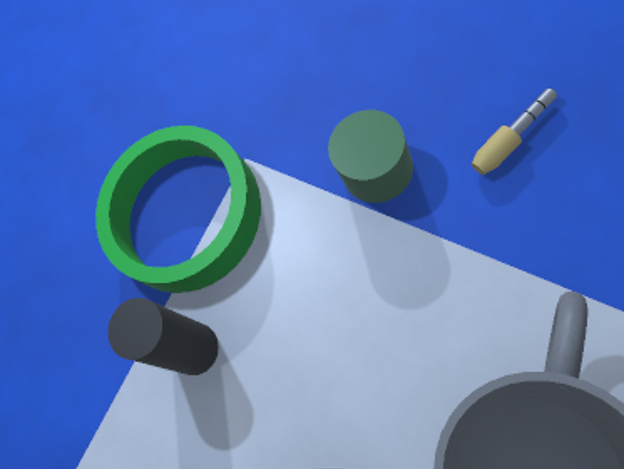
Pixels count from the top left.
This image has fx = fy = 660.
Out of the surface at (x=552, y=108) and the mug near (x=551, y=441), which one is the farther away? the surface at (x=552, y=108)
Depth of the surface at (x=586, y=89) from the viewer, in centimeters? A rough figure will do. about 35 centimeters
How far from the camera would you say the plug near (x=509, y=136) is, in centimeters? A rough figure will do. about 34 centimeters
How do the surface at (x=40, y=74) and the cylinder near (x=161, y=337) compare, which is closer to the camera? the cylinder near (x=161, y=337)
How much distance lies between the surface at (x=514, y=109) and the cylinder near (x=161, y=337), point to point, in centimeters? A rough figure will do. about 21 centimeters
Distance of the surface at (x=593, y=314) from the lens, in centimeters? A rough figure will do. about 32 centimeters
